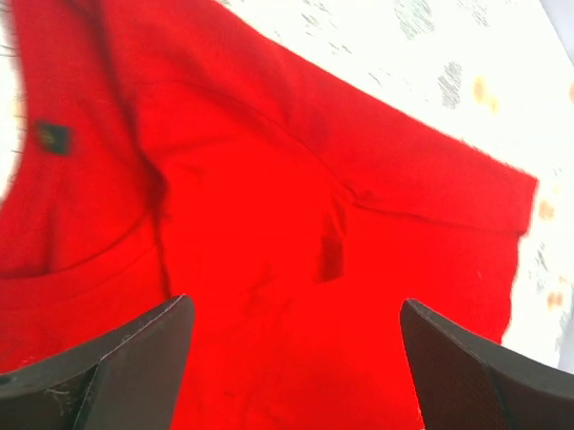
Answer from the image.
From the jaws, how far left or right is the red cloth at (229, 176) in mm?
Answer: 48 mm left
How much does the wrist need to advance for the fingertips to be even with the red cloth at (229, 176) in mm?
Answer: 149 mm
